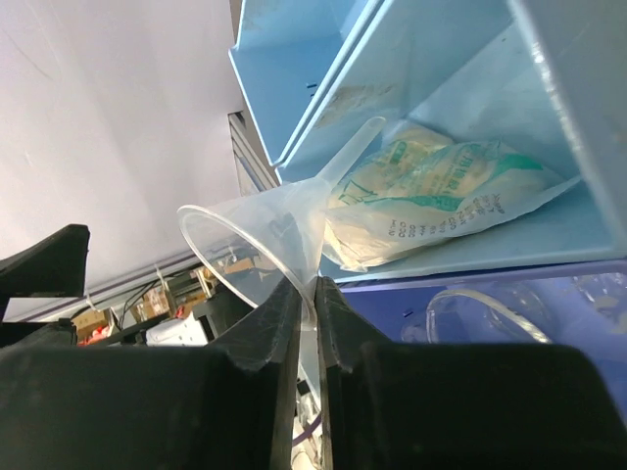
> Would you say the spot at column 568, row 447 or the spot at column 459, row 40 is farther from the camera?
the spot at column 459, row 40
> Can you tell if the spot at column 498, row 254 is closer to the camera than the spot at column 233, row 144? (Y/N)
Y
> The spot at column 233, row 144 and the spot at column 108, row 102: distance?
roughly 19.9 cm
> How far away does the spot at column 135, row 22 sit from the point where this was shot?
roughly 45.4 cm
